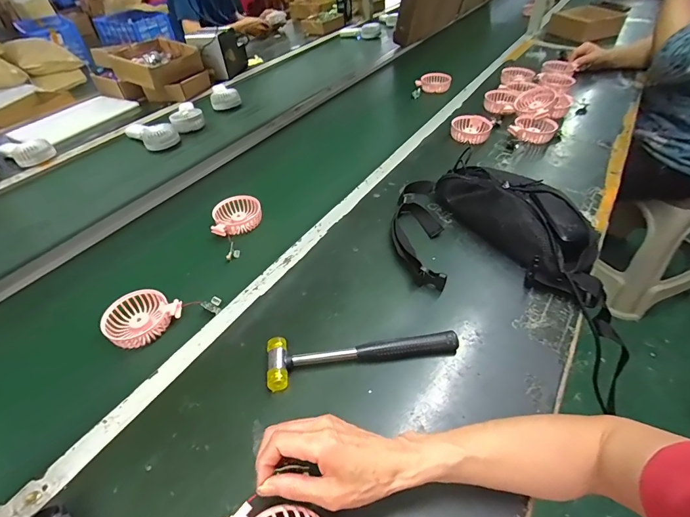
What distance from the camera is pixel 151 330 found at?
527 mm

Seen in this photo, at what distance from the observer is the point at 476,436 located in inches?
13.64

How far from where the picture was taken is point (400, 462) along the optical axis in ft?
1.06

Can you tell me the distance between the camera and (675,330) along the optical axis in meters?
1.26

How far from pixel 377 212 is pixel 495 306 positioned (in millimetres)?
270

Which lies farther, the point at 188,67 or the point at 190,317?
the point at 188,67

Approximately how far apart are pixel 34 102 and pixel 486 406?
2.18 metres

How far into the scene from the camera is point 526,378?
0.45 meters

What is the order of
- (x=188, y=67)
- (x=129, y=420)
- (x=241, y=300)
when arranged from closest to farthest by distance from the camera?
(x=129, y=420), (x=241, y=300), (x=188, y=67)

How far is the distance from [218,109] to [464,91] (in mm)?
724

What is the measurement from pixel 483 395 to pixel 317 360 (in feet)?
0.66

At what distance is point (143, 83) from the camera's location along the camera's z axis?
1.13 m

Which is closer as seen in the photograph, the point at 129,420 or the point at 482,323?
the point at 129,420

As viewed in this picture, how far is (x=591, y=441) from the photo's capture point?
0.34 metres

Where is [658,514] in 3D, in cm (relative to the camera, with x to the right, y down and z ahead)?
(22.3, 18.3, 26.4)

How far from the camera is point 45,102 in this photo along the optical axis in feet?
5.50

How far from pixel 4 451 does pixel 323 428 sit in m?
0.38

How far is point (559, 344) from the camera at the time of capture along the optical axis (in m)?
0.48

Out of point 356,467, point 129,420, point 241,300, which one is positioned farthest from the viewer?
point 241,300

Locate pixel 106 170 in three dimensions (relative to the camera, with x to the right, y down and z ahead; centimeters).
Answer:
(-59.5, -21.8, 91.9)

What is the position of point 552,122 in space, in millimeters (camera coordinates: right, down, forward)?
(475, -311, 846)

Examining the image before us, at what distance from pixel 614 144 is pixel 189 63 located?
1.21m

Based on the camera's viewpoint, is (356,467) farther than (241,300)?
No
